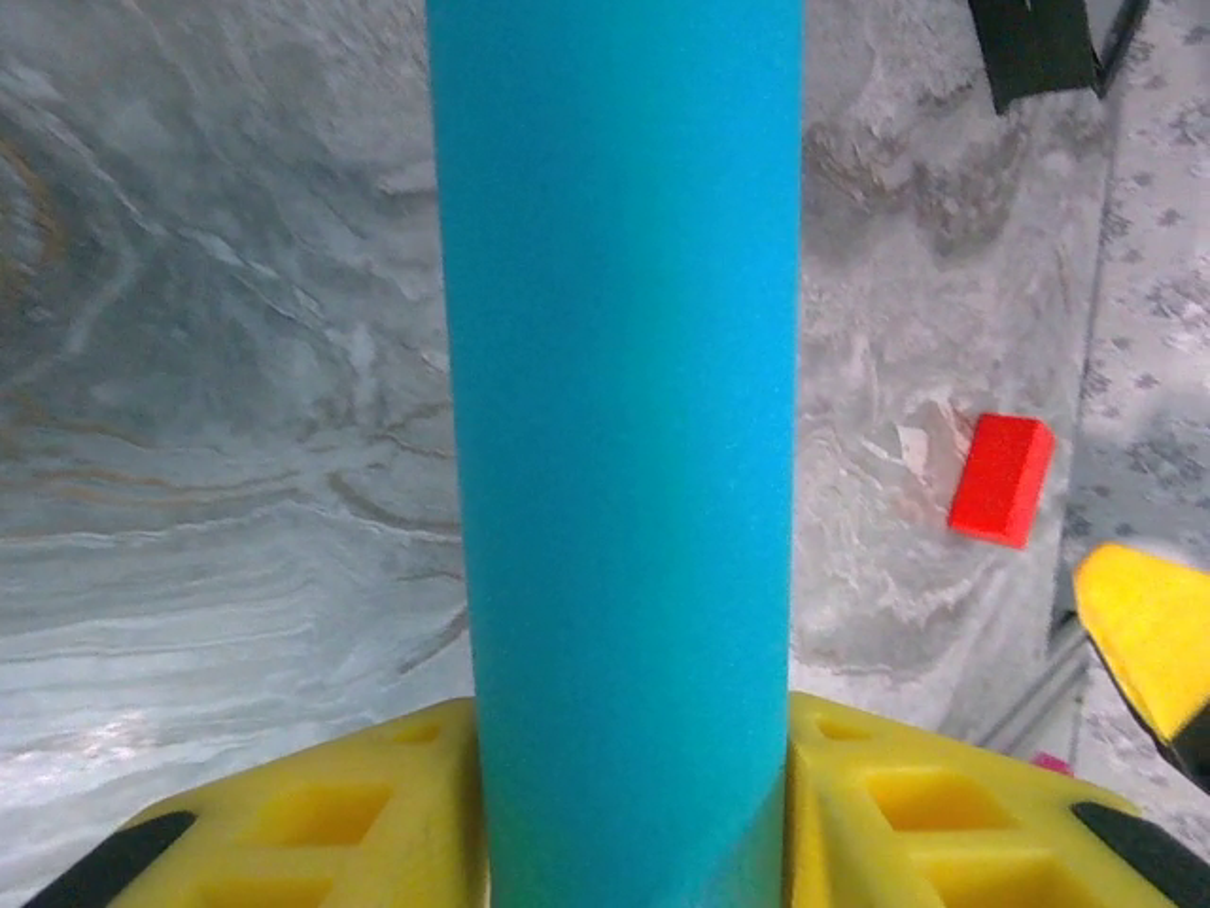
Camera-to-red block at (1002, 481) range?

around 14.1 in

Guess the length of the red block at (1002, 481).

around 2.5 in

